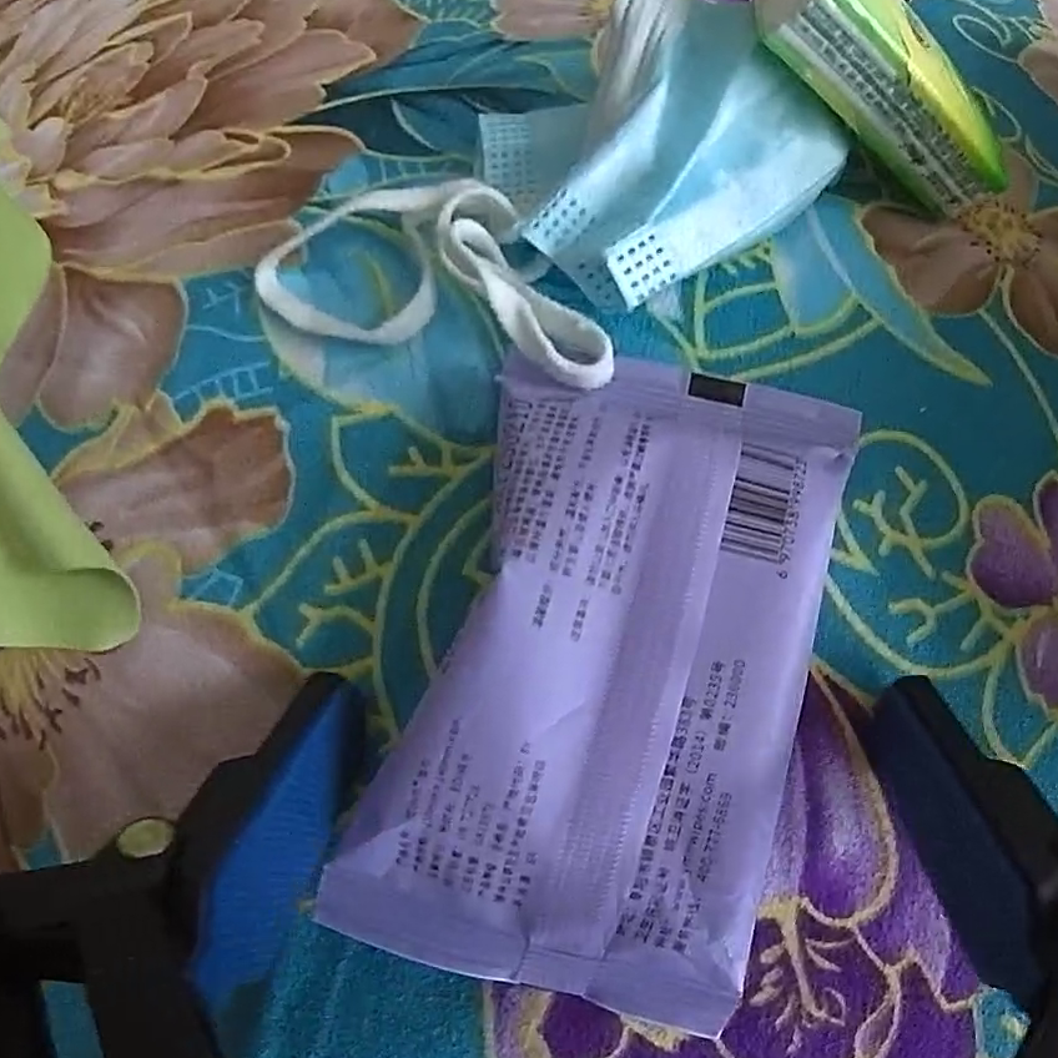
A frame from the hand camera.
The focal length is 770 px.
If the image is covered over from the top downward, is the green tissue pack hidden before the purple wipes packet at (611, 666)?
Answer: Yes.
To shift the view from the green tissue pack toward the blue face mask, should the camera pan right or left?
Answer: Left.
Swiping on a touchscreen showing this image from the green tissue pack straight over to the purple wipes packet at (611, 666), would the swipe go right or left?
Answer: Left.
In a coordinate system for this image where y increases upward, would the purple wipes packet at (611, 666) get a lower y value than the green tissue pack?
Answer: Yes.
